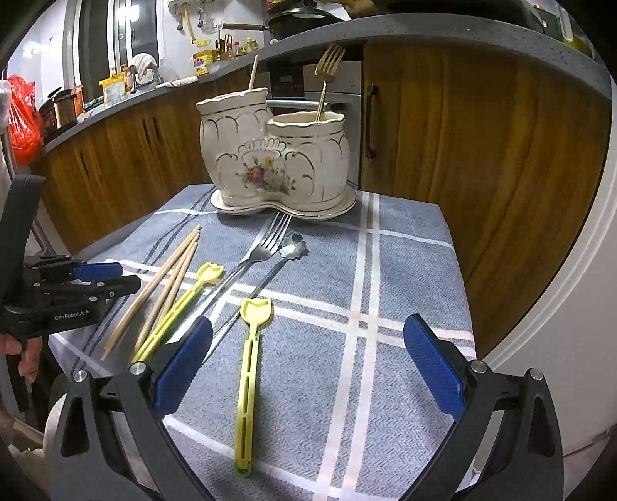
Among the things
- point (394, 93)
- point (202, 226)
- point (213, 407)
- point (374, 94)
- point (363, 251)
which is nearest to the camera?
point (213, 407)

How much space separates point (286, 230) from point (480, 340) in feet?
1.430

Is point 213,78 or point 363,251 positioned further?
point 213,78

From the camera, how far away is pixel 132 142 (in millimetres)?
903

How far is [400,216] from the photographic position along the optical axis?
276 millimetres

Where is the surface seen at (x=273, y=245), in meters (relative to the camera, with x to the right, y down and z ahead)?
(-0.034, -0.007, 0.248)

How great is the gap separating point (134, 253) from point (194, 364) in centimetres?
24.7

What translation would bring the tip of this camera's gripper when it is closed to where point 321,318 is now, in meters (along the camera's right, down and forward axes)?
(0.011, 0.014, 0.050)

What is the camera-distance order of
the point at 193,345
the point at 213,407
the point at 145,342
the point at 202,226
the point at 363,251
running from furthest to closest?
the point at 202,226, the point at 363,251, the point at 145,342, the point at 213,407, the point at 193,345

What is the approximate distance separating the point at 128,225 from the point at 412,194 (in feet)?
4.785

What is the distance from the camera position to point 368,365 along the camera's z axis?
5.70 inches

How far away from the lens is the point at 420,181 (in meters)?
0.374

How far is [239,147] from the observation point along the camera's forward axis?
0.718 feet

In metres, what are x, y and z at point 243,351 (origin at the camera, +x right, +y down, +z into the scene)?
(-0.046, 0.072, 0.159)

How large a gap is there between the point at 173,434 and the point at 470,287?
46.8 centimetres

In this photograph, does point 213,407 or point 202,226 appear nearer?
point 213,407

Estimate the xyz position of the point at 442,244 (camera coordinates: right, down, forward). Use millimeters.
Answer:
(153, -9, 233)

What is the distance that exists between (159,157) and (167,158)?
5.5 cm

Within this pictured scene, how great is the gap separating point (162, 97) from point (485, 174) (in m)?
1.373

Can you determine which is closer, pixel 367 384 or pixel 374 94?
pixel 367 384

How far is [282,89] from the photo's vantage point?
0.579 meters

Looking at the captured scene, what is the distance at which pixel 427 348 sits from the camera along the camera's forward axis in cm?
8.4

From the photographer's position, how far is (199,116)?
1.060 meters

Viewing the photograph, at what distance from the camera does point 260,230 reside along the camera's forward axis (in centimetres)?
27.0

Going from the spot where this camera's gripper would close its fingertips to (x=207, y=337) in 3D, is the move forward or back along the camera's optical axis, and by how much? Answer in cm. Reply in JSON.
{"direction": "back", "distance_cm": 2.7}

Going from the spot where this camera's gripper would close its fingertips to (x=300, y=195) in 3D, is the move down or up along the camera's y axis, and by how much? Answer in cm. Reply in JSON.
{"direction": "up", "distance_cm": 9.4}

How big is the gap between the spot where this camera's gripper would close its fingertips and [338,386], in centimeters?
5.5
